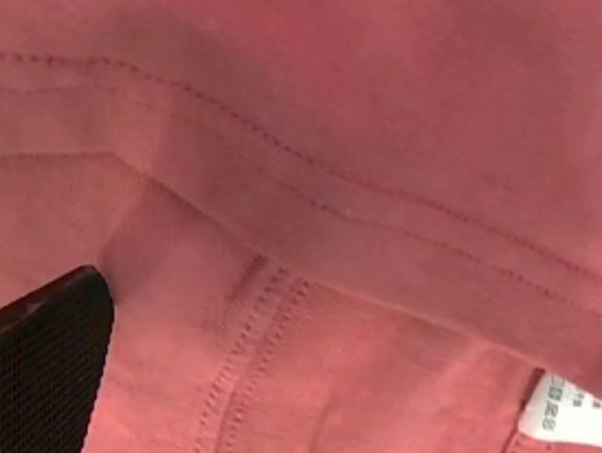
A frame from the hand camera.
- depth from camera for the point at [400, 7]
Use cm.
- ~14.3 centimetres
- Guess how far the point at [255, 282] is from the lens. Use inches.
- ~6.5 inches
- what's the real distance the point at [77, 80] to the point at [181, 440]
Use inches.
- ~3.1 inches
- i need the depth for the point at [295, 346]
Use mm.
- ~172 millimetres
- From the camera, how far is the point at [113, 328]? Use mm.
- ~165 millimetres
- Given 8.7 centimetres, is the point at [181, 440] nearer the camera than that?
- no
